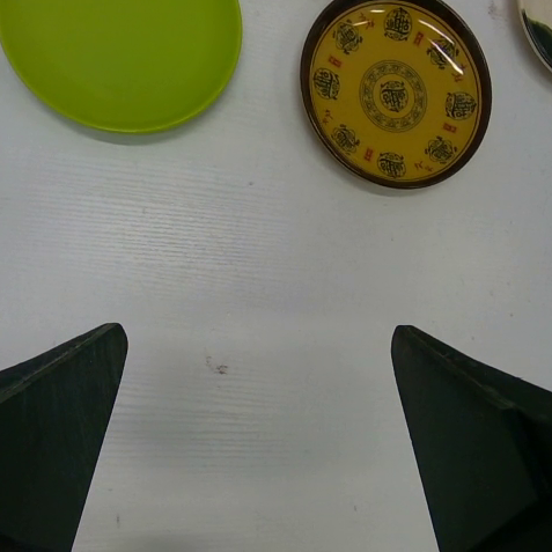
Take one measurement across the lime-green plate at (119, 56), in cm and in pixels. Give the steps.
Physical size ≈ 13.9 cm
Edge pixels: (10, 64), (236, 64)
Apparent size = 236 − 10 = 226 px
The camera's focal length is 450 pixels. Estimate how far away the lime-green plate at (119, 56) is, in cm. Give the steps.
Depth = focal length × physical size ÷ apparent size = 450 × 13.9 ÷ 226 = 27.7 cm
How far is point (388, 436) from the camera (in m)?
0.334
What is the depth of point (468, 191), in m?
0.351
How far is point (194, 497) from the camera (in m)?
0.305
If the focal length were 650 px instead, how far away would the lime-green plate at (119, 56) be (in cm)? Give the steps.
Depth = focal length × physical size ÷ apparent size = 650 × 13.9 ÷ 226 = 40.0 cm
